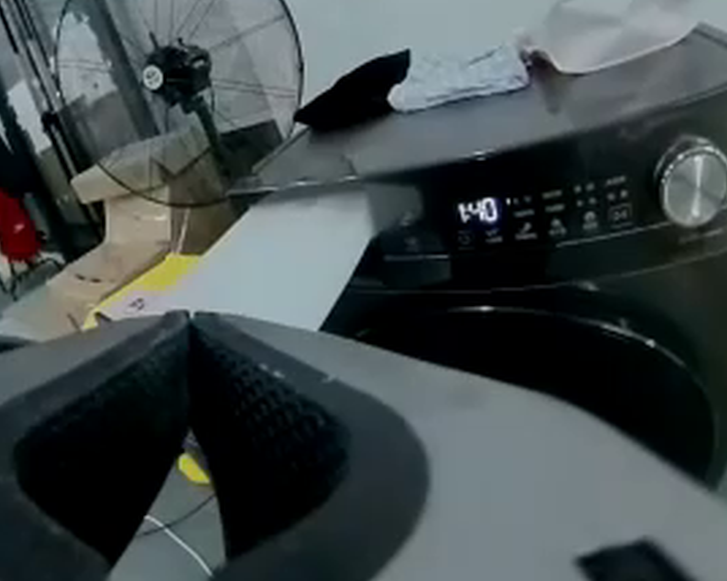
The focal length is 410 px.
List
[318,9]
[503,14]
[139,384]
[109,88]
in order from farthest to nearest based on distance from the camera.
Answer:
[109,88], [318,9], [503,14], [139,384]

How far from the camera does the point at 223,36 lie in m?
0.89

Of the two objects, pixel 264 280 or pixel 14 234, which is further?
pixel 14 234

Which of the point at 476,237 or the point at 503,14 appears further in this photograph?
the point at 503,14

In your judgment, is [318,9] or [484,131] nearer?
[484,131]

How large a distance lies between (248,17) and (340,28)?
29.8 cm

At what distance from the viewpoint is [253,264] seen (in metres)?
0.43

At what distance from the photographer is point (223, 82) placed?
0.99 metres

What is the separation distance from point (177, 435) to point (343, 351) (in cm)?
5.1

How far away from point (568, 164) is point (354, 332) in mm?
291

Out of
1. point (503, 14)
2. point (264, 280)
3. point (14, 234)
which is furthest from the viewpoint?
point (14, 234)

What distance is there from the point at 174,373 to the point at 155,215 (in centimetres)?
159.4

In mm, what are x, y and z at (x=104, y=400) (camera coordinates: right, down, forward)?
(-48, 25, 75)

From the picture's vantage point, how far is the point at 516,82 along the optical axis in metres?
0.47

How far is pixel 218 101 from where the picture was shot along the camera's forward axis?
107.5 centimetres

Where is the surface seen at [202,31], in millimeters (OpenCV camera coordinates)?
(-398, -681, 892)

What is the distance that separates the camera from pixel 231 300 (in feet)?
1.25

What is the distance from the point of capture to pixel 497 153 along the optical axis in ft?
1.19

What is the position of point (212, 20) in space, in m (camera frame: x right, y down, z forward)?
(-0.355, -0.691, 0.864)

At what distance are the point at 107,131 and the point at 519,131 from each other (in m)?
2.45

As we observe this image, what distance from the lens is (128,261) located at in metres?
1.40

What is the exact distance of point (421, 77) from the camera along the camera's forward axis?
59.8 centimetres

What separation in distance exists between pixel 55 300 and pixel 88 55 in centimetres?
142.8
